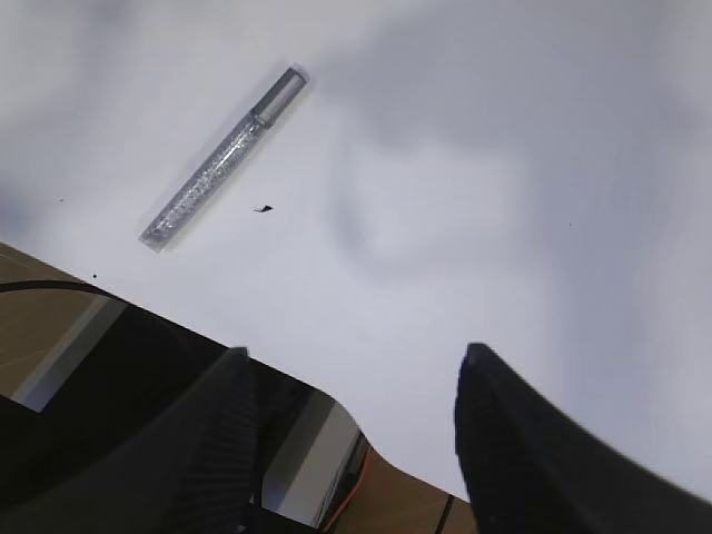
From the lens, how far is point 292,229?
0.31 metres

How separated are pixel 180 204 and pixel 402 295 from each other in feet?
0.44

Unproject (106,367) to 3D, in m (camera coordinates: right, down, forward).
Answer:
(-0.290, 0.140, 0.634)

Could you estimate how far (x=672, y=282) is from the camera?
0.29 meters

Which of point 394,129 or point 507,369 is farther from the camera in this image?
point 394,129

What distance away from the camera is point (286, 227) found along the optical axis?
1.020ft

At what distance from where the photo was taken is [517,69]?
0.28 meters

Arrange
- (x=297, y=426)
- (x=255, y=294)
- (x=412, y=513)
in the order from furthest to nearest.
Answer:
(x=412, y=513) > (x=297, y=426) > (x=255, y=294)

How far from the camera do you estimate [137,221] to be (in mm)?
321

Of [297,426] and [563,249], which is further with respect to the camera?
[297,426]

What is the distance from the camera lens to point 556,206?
291 mm

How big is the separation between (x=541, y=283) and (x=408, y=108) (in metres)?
0.12

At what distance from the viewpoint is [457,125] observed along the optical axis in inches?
11.41

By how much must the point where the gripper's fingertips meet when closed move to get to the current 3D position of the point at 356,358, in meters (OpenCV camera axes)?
(0.000, 0.041, 0.200)

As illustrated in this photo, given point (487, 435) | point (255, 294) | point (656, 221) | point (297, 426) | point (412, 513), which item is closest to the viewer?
point (487, 435)

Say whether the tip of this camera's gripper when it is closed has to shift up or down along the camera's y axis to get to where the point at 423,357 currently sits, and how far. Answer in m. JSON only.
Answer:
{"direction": "down", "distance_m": 0.039}

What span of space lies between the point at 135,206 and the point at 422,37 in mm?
187

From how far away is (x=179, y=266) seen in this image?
0.32m

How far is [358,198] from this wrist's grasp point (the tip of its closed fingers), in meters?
0.19

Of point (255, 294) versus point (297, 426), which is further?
point (297, 426)

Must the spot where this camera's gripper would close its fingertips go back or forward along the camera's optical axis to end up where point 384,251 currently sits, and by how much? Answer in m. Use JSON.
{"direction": "forward", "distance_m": 0.186}

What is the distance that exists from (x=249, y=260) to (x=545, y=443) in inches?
10.07

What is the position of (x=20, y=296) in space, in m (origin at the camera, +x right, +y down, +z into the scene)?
(-0.758, 0.112, 1.235)

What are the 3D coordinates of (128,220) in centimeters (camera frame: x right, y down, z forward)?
(-13.5, -1.5, 32.2)

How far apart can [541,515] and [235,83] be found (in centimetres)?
27.5

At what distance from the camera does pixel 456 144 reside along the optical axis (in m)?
0.29

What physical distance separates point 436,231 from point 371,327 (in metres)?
0.07
